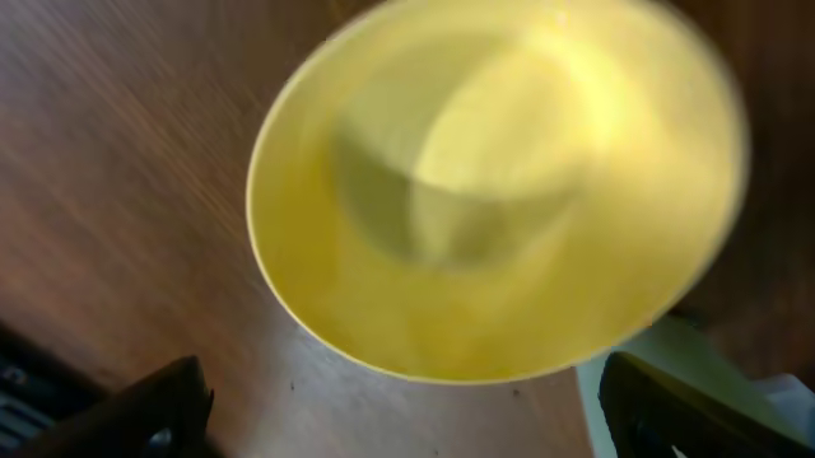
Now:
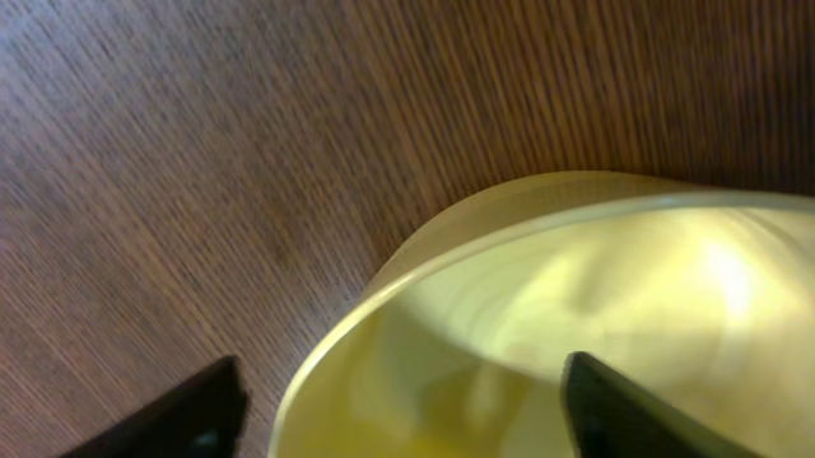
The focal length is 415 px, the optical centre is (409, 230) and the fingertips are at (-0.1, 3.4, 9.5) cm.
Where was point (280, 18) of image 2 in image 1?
out of view
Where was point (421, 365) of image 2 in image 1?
[378, 204]
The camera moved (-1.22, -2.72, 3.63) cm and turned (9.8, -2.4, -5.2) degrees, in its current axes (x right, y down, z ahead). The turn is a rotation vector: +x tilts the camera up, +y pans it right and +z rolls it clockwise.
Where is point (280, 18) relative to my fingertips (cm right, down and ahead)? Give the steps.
Same point in image 1: out of view, so can't triangulate
Estimated depth ~ 8.4 cm
Right of the camera = (x - centre x) * depth / focal length = (280 - 409) * 8.4 / 415 = -2.6 cm
Down from the camera = (y - centre y) * depth / focal length = (18 - 230) * 8.4 / 415 = -4.3 cm
From the fingertips = (right, down, depth) - fingertips = (-2.6, -4.3, 8.4) - (-0.1, 3.4, 9.5) = (-2.5, -7.7, -1.1) cm
Between the fingers? no
